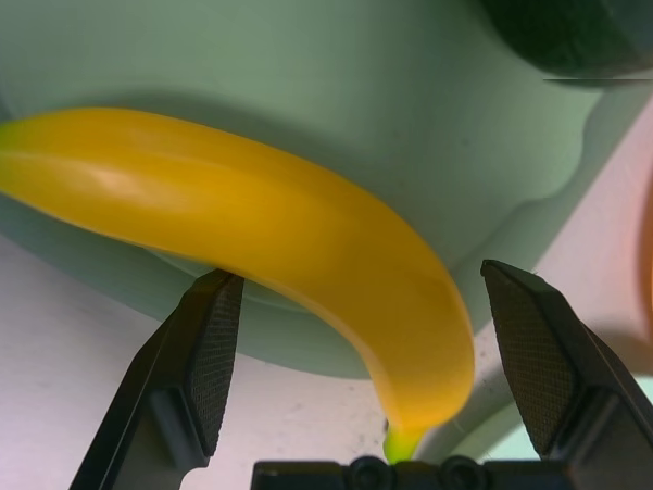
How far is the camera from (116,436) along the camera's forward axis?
0.070 meters

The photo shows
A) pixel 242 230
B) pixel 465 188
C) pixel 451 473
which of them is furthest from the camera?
pixel 465 188

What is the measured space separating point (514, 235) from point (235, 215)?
0.353 feet

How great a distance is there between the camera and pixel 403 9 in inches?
5.21

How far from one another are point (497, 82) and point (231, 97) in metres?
0.089

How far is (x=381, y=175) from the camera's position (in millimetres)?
145

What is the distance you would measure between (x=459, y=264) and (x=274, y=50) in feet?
0.321

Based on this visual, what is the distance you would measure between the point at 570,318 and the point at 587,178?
3.39 inches

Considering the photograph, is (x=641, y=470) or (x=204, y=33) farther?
(x=204, y=33)

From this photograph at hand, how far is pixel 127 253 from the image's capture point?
0.447 feet

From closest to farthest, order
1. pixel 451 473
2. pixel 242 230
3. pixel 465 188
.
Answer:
pixel 451 473, pixel 242 230, pixel 465 188

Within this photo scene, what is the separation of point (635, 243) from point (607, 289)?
0.021 metres

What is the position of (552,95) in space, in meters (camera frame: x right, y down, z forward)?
(0.080, -0.053, 0.150)

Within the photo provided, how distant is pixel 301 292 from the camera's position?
11.9 cm

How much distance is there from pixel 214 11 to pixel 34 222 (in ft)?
0.263

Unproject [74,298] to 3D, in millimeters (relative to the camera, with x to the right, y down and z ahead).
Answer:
(-79, 17, 133)

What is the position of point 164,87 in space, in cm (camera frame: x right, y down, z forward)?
(-4.7, -4.6, 12.4)

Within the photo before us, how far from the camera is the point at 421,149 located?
0.146 metres

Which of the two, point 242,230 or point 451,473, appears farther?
point 242,230

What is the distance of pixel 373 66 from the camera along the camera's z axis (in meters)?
0.135

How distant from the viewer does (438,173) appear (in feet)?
0.489

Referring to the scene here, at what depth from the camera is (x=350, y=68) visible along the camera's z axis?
0.438 ft
